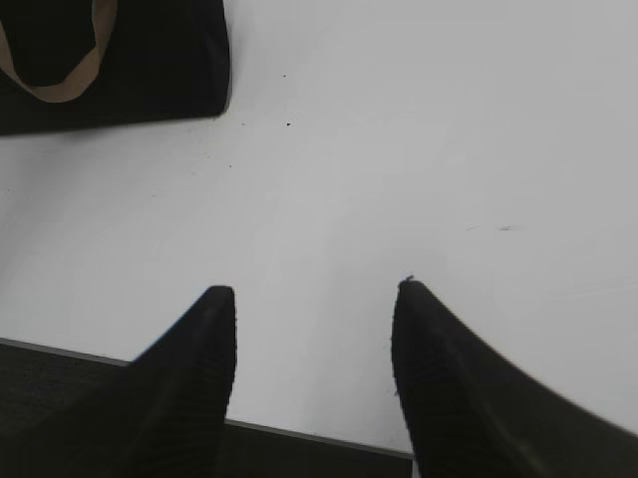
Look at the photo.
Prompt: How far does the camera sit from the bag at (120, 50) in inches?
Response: approx. 15.4 in

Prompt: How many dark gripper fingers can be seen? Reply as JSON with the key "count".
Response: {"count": 2}

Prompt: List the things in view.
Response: white tabletop, black item with tan strap, gripper

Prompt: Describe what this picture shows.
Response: A gripper is held over a mostly bare white tabletop, with a black item that has a tan strap in the top left corner.

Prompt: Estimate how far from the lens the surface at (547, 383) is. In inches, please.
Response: approx. 12.0 in

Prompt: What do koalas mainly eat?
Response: eucalyptus leaves

